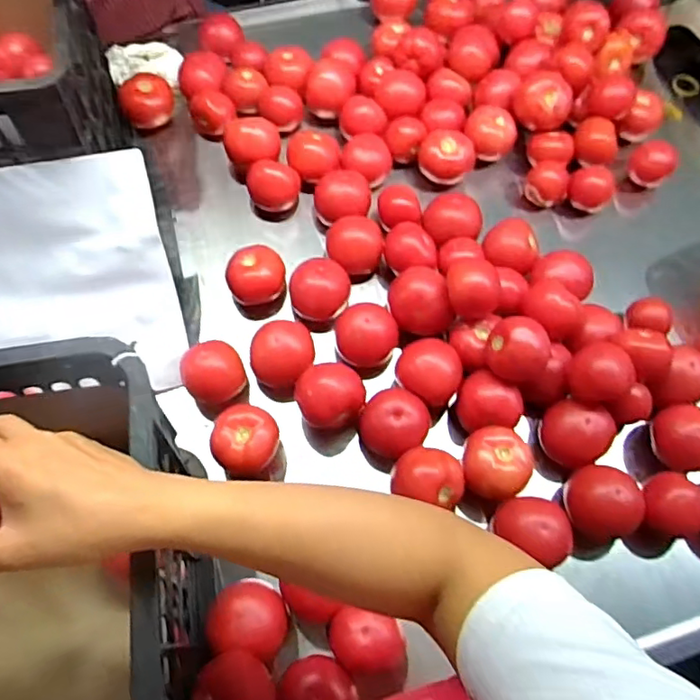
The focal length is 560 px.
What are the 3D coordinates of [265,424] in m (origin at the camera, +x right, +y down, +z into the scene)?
(-0.089, 0.079, 0.595)

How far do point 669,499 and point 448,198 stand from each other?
0.418 meters

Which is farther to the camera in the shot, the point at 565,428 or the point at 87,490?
the point at 565,428

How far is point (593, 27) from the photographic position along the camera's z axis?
2.614 ft

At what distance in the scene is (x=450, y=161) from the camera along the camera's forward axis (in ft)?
2.450

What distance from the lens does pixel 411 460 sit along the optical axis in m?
0.571

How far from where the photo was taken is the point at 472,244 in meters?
0.701

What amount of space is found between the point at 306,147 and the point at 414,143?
14.8 centimetres

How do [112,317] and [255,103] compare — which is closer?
[112,317]

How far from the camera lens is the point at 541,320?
0.629 metres

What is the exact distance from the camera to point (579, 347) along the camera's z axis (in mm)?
627

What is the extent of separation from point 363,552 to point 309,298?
0.386m

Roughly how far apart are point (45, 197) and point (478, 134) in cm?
53.2

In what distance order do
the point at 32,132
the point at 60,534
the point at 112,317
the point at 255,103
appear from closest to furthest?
the point at 60,534 → the point at 32,132 → the point at 112,317 → the point at 255,103

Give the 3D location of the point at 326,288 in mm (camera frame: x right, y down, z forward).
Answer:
(-28, -73, 659)

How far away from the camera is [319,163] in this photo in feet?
2.497

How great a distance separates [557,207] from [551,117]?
0.125 m

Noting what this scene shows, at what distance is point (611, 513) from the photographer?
1.808ft

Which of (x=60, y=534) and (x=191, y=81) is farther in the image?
(x=191, y=81)

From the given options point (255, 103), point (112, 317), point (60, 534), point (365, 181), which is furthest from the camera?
point (255, 103)

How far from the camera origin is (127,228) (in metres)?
0.602

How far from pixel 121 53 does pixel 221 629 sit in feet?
2.696

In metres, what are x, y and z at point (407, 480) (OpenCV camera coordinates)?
(0.057, 0.129, 0.556)
